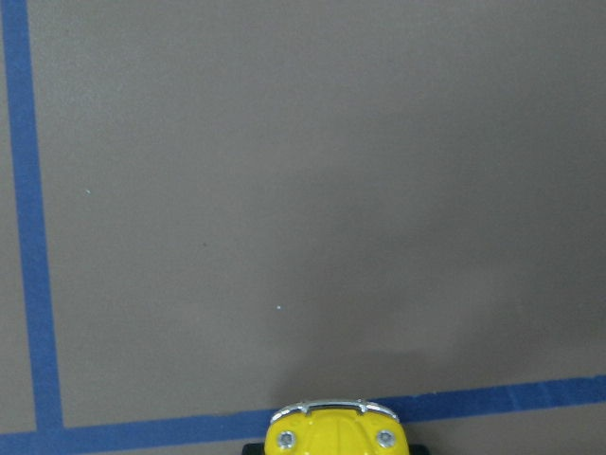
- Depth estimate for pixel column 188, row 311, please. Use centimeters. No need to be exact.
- It's roughly 17 centimeters from the lens.
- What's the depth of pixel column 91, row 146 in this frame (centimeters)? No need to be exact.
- Maybe 17 centimeters.
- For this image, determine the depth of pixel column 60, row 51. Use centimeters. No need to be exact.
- That's 17 centimeters.
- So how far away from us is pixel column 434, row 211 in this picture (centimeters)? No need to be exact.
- 17 centimeters from the camera.
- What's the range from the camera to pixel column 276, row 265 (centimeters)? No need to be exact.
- About 17 centimeters from the camera.
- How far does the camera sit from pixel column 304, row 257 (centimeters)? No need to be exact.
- 17 centimeters or so.
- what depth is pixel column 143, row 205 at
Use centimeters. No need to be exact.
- Looks like 17 centimeters.
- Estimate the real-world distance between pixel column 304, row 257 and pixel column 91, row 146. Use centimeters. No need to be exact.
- Best guess: 9 centimeters.
